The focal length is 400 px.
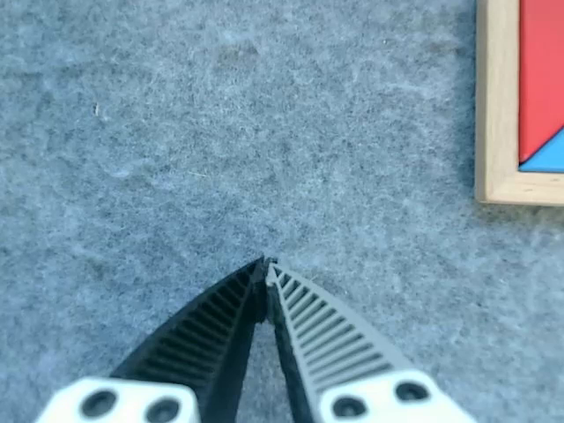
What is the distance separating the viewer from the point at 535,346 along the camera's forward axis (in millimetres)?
122

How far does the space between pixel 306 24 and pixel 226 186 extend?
6.0 centimetres

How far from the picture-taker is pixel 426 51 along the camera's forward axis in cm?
12.9

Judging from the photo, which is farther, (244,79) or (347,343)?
(244,79)

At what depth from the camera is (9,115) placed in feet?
0.446

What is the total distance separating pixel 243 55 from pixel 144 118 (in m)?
0.039

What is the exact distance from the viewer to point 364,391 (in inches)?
2.87

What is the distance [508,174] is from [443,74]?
3.8 centimetres

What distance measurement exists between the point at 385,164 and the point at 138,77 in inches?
3.42

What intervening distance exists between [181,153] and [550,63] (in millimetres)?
117

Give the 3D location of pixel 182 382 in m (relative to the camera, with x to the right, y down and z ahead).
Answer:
(-0.020, 0.035, 0.081)

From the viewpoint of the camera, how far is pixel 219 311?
10.2cm

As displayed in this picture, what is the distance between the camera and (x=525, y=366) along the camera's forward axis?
0.121m

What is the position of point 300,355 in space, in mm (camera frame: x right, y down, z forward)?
(4, 31, 86)

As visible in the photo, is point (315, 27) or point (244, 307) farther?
point (315, 27)

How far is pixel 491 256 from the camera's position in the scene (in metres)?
0.124

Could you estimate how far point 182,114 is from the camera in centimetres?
13.3

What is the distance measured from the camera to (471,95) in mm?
127

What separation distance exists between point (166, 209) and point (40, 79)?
0.207ft

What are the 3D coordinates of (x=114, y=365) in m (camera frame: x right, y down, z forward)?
(-0.054, 0.049, 0.128)

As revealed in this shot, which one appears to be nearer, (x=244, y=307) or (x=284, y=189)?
(x=244, y=307)
